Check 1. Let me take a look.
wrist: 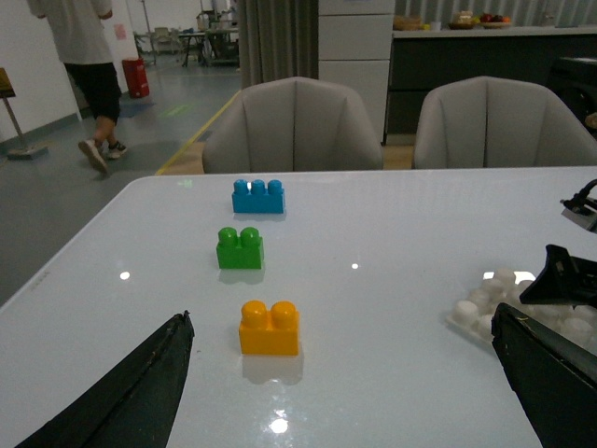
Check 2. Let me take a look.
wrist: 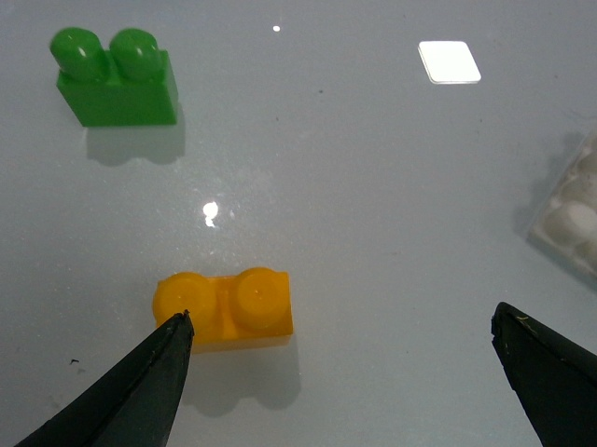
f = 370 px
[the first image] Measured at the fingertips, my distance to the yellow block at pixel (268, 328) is 30.8 cm.
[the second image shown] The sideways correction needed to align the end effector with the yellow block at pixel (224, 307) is 4.2 cm to the left.
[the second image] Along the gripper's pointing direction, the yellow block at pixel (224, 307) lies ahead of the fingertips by 5.0 cm.
